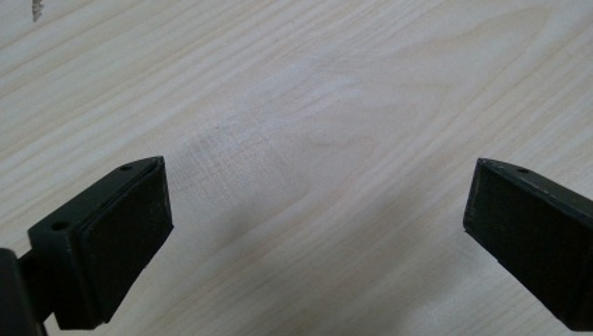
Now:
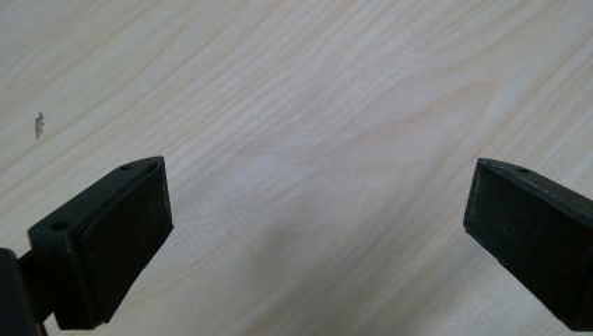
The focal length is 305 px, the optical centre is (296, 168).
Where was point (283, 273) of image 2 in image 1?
[310, 182]
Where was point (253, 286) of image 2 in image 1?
[277, 193]
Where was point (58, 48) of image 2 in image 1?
out of view
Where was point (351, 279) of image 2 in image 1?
[382, 192]
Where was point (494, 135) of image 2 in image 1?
[543, 61]
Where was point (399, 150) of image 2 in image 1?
[442, 68]
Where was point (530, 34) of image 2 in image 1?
out of view
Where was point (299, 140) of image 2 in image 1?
[337, 49]
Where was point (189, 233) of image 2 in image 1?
[209, 134]
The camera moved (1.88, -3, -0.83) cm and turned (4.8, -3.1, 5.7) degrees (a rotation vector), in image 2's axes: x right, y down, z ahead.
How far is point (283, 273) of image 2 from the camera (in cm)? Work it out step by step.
Same point in image 1: (310, 182)
Lens distortion: small
With the camera's turn undone = (310, 182) rotated by (-4.8, 3.1, -5.7) degrees = (329, 206)
Parallax in y = 206 − 273 = -67 px
Pixels from centre = 206 − 168 = 38 px
Depth = (focal length × move down − pixels from centre × move ahead) ÷ parallax = (305 × (-3) − 38 × (-0.83)) ÷ (-67) = (-915 − (-31.54)) ÷ (-67) = -883.46 ÷ (-67) = 13.2 cm
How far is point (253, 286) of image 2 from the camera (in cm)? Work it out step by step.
Same point in image 1: (277, 193)
Lens distortion: small
With the camera's turn undone = (277, 193) rotated by (-4.8, 3.1, -5.7) degrees = (297, 220)
Parallax in y = 220 − 286 = -66 px
Pixels from centre = 220 − 168 = 52 px
Depth = (focal length × move down − pixels from centre × move ahead) ÷ parallax = (305 × (-3) − 52 × (-0.83)) ÷ (-66) = (-915 − (-43.16)) ÷ (-66) = -871.84 ÷ (-66) = 13.2 cm
